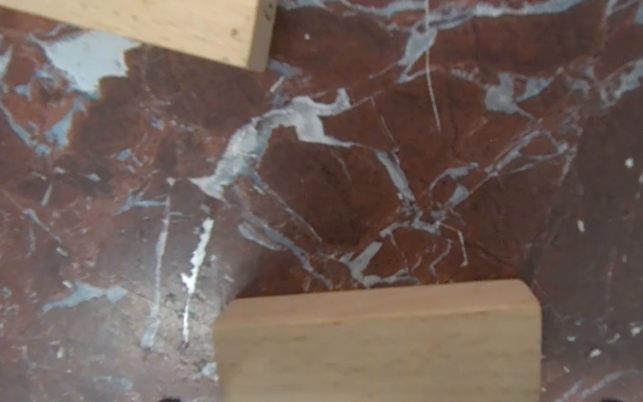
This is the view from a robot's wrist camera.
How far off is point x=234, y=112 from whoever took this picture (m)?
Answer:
Close to 0.103 m.
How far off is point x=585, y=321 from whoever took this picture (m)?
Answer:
Close to 0.103 m.
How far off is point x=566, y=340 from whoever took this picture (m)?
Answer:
Close to 0.105 m.
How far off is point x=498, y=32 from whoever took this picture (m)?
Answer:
Close to 0.091 m.
